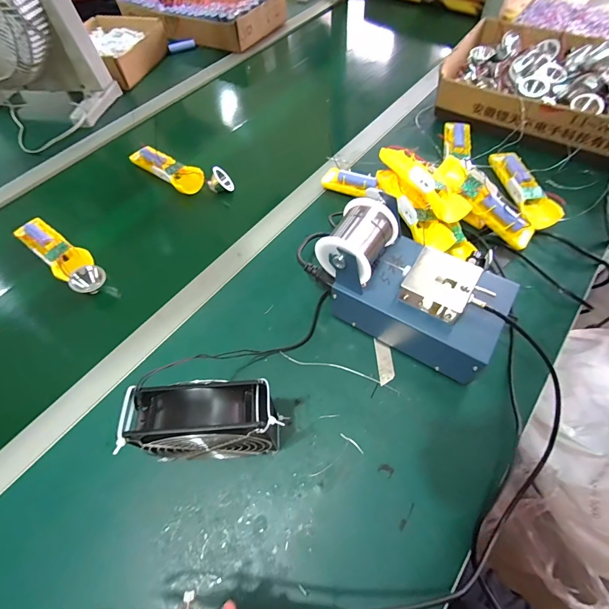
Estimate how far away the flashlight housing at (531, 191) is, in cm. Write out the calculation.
Opposite edges: (492, 154), (553, 225)
True size ≈ 14.9 cm
Apparent size = sqrt((553 - 492)^2 + (225 - 154)^2) = 94 px
Focal length ≈ 340 px
Distance from the camera = focal length * true size / apparent size = 340 * 14.9 / 94 = 53.9 cm
